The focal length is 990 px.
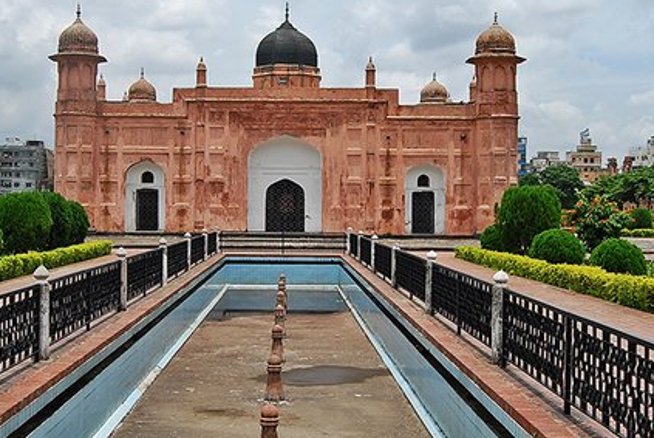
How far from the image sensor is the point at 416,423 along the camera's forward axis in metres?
7.50

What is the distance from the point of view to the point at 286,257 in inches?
863

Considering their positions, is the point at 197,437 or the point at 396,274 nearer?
the point at 197,437

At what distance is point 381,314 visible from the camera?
44.7 feet

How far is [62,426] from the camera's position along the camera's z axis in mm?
6627

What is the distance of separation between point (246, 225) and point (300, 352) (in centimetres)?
2300

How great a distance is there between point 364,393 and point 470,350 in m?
1.00

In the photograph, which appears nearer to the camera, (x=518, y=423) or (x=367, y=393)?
(x=518, y=423)

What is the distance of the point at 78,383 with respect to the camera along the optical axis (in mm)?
7619

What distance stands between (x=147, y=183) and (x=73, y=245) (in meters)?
11.3

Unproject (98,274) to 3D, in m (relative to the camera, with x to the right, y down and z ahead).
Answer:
(-2.42, 0.59, 10.38)

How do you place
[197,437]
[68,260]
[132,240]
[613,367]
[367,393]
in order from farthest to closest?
[132,240]
[68,260]
[367,393]
[197,437]
[613,367]

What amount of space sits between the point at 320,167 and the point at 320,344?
23.3 meters

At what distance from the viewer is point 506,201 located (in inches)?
832

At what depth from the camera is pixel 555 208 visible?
2071 cm

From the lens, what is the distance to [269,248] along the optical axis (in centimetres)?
2758

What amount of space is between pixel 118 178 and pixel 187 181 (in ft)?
8.02

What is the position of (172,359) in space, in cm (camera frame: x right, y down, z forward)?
(-161, 147, 1029)

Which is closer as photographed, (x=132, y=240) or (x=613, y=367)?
(x=613, y=367)

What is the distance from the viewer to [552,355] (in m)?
6.55

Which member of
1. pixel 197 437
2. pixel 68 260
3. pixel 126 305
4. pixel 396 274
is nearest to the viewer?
pixel 197 437

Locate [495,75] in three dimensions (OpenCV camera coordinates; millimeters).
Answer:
(5814, -4982, 34420)

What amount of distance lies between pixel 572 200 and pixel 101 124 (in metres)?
43.9
